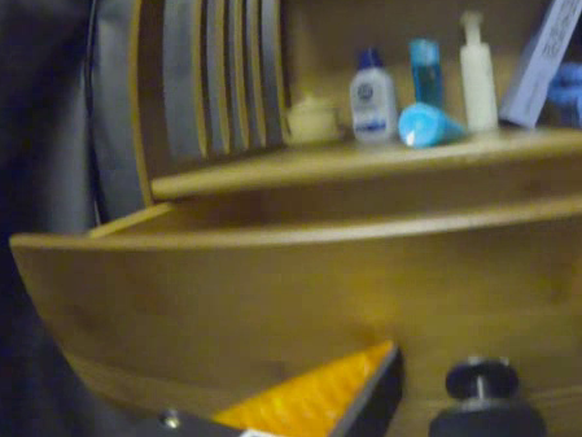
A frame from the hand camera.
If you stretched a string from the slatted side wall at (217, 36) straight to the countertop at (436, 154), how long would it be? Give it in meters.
0.338 m

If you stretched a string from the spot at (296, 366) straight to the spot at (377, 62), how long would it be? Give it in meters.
0.464 m

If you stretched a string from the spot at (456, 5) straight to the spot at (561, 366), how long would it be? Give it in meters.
0.593 m

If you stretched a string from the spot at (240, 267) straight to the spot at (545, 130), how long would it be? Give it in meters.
0.311 m

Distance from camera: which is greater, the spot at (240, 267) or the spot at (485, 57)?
the spot at (485, 57)

